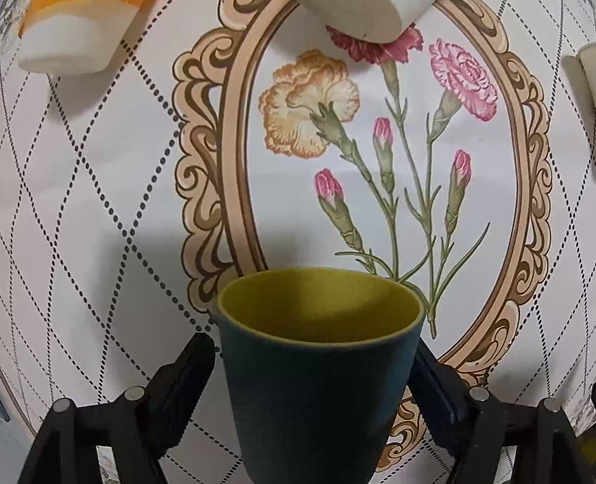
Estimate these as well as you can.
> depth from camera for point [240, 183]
4.7 inches.
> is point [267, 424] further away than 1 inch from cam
Yes.
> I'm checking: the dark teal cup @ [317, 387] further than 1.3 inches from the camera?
Yes.
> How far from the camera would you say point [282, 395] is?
2.5 inches.
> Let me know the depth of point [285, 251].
4.9 inches.
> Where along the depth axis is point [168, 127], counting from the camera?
4.5 inches.
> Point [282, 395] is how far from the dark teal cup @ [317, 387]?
0.4 inches.
